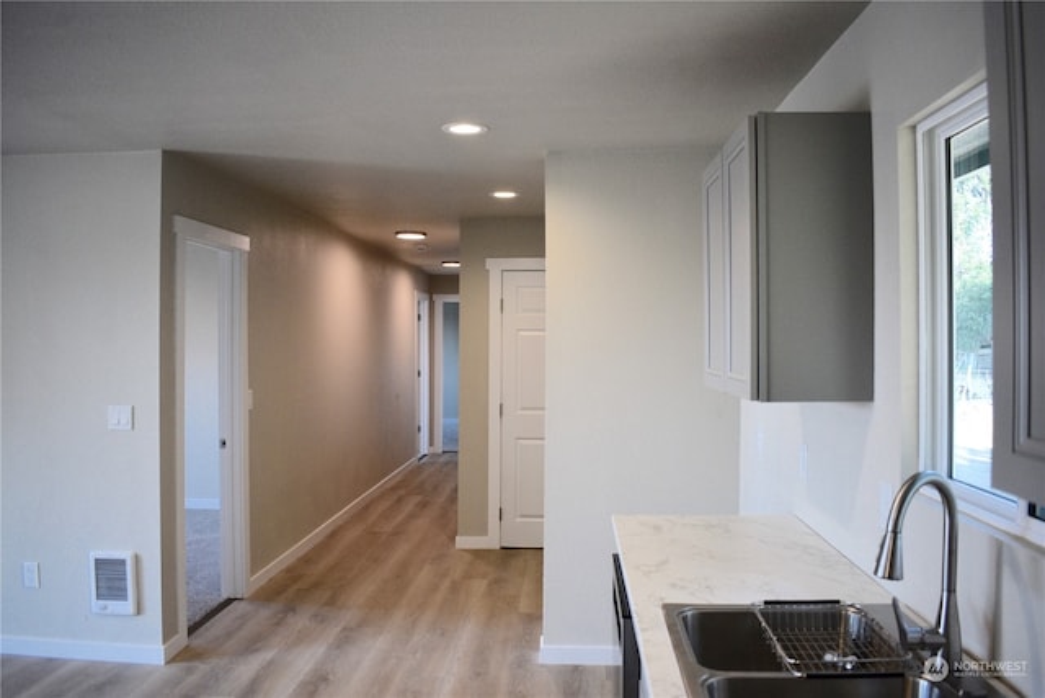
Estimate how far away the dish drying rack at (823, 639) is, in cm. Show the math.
Edge pixels: (754, 606), (910, 663)
True size ≈ 35.5 cm
Size in the image = sqrt((910 - 754)^2 + (663 - 606)^2) = 166 px
Focal length ≈ 730 px
Depth = focal length * true size / size in the image = 730 * 35.5 / 166 = 156.1 cm
